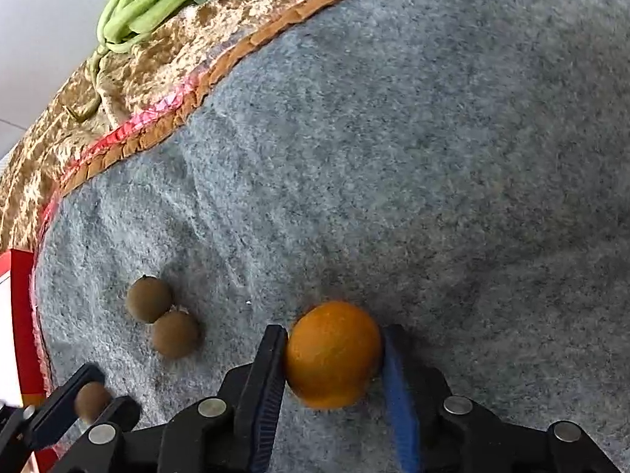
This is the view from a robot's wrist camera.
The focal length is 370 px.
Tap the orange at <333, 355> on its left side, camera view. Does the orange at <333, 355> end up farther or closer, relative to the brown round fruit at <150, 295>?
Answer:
Farther.
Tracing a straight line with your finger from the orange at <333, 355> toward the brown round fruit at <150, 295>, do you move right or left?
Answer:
Left.
